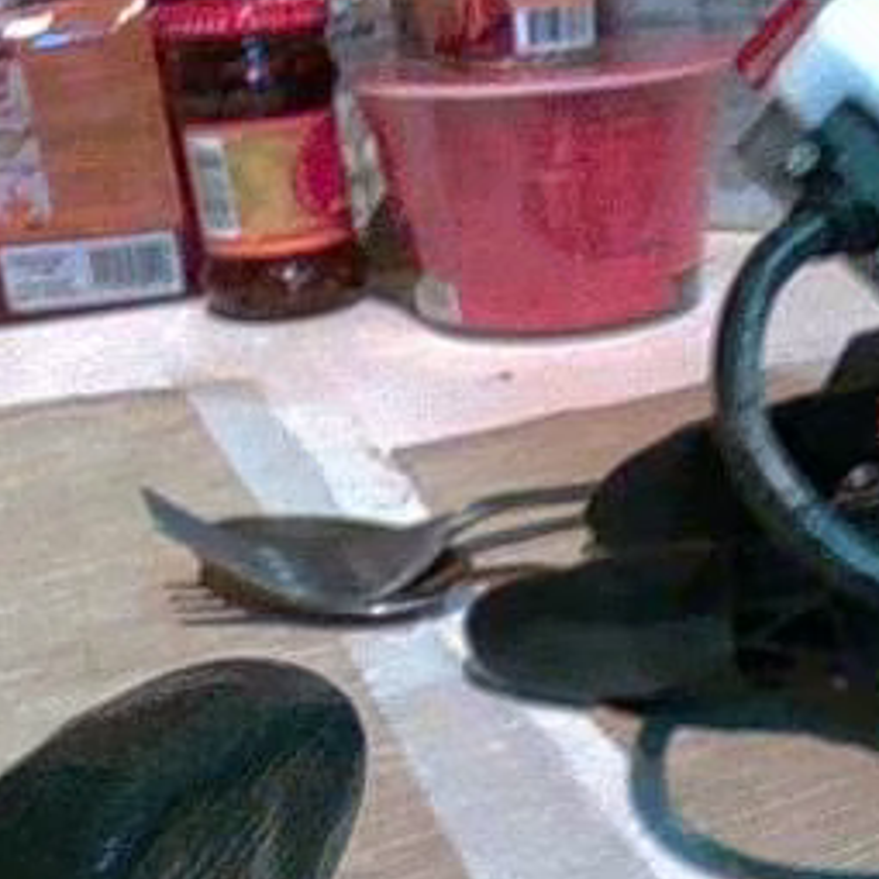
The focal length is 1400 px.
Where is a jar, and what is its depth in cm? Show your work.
Position in the image: (249, 63)
Edge pixels: (186, 165), (339, 143)
Size in pixels = √((339 - 186)² + (165 - 143)²) = 155 px
Physical size ≈ 5.3 cm
Depth = focal length × physical size / size in pixels = 1400 × 5.3 / 155 = 47.9 cm
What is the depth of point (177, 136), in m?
0.503
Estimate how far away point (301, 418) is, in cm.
41.0
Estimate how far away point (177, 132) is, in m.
0.503
